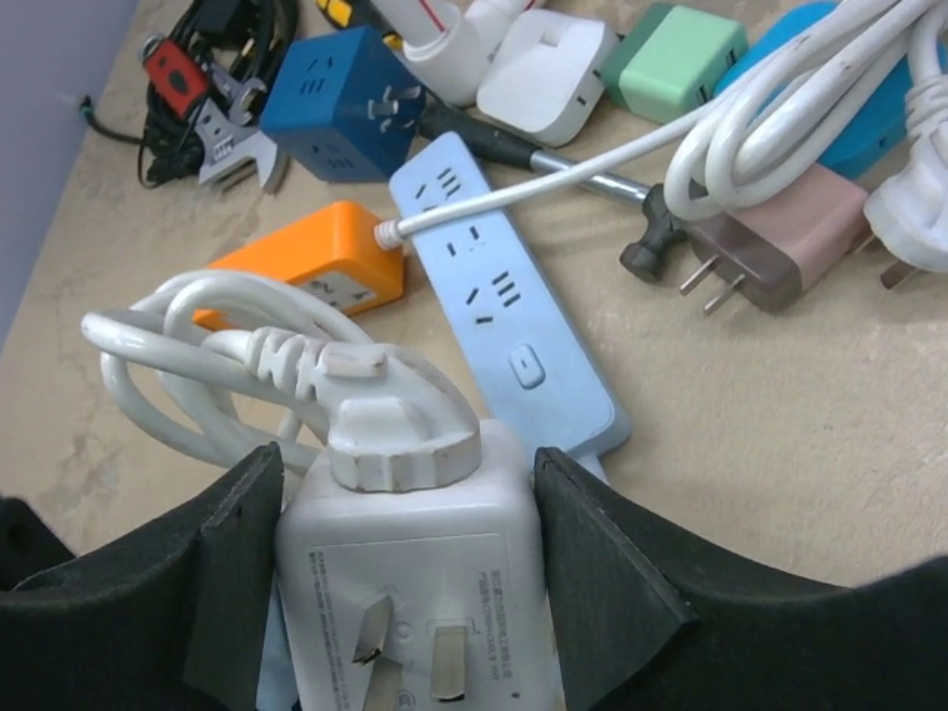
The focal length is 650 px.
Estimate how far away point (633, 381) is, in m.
0.254
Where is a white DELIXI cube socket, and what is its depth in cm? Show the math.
Position in the image: (433, 548)
Edge pixels: (281, 593), (543, 562)
Size in the image = sqrt((543 - 281)**2 + (593 - 562)**2) = 264 px
Actual size ~ 5.1 cm
Distance = focal length * actual size / size in the image = 650 * 5.1 / 264 = 12.6 cm
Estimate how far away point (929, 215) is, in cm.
18.7
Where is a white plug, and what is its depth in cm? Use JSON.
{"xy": [933, 208], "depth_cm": 18.6}
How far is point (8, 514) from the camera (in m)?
0.153
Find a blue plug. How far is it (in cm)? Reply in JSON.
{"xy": [873, 132], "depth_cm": 21.7}
